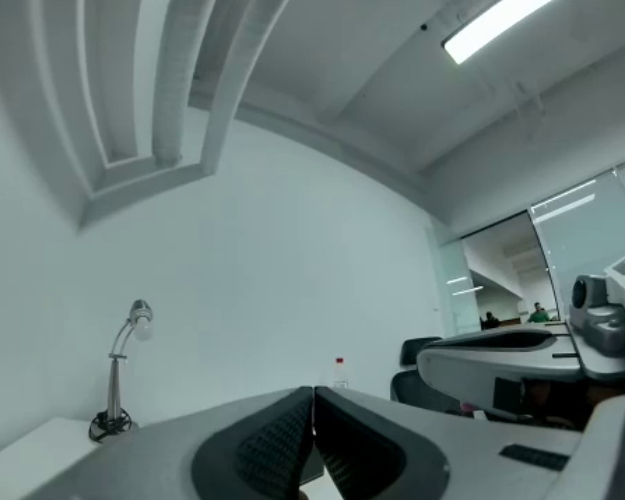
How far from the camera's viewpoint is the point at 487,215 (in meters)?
2.231

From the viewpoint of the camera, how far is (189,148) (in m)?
1.018

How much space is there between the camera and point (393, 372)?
1.115 metres

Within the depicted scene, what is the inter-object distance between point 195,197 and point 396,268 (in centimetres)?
136.7

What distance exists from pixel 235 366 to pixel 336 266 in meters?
0.747

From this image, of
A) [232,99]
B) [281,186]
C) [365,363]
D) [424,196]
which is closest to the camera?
[232,99]

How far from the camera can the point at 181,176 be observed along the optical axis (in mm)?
931

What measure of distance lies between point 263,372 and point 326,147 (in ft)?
6.296

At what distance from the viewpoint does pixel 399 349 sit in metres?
1.211

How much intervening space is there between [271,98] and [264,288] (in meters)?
1.882

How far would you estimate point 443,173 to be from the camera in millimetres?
2822

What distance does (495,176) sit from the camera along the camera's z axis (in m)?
2.199

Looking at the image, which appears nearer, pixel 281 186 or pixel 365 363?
pixel 365 363

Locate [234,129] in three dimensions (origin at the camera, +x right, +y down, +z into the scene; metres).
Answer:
(-0.486, -0.781, 1.241)

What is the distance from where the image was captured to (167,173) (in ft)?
2.948

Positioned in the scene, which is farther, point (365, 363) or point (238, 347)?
point (365, 363)

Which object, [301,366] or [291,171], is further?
[291,171]

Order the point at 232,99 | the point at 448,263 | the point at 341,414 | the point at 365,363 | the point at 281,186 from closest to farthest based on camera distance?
the point at 341,414 < the point at 232,99 < the point at 365,363 < the point at 281,186 < the point at 448,263

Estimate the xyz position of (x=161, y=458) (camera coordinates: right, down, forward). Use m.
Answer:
(-0.043, 0.056, 0.033)

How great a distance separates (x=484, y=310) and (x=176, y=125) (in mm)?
6465

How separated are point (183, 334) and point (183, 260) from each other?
0.982 ft

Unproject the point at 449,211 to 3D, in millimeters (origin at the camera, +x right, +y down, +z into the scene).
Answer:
(1861, -576, 2629)

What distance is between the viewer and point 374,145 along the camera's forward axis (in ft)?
8.146
